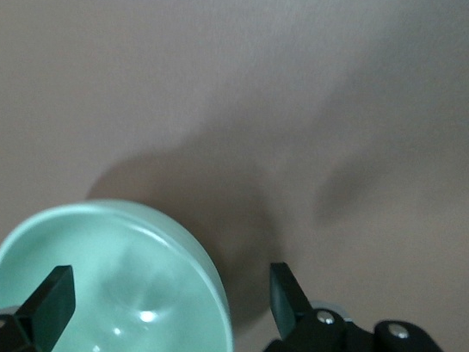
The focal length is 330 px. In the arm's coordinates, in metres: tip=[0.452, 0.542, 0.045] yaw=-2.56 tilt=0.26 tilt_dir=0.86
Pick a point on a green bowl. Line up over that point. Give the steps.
Green bowl: at (112, 279)
Where the gripper would land: (194, 232)
Gap right in the image ≈ -0.051 m
Gap up in the image ≈ -0.031 m
Image right, in the arm's axes = (cos(yaw), sin(yaw)) = (cos(-2.56), sin(-2.56)) = (-0.836, -0.549)
Image up, in the arm's axes = (-sin(yaw), cos(yaw)) = (0.549, -0.836)
Move = gap right × image right + gap up × image up = -0.051 × (-0.836, -0.549) + (-0.031) × (0.549, -0.836) = (0.026, 0.054) m
New position = tip + move = (0.452, 0.542) + (0.026, 0.054) = (0.478, 0.596) m
Distance to move = √(0.026² + 0.054²) = 0.060 m
Lined up already (within 0.02 m)? 0.060 ≥ 0.02, so no
